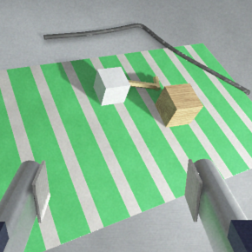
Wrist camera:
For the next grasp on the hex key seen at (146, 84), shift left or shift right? For the hex key seen at (146, 84), it's right.
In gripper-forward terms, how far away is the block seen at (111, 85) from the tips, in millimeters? About 197 millimeters.
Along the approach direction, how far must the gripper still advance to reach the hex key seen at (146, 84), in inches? 9.7 inches.
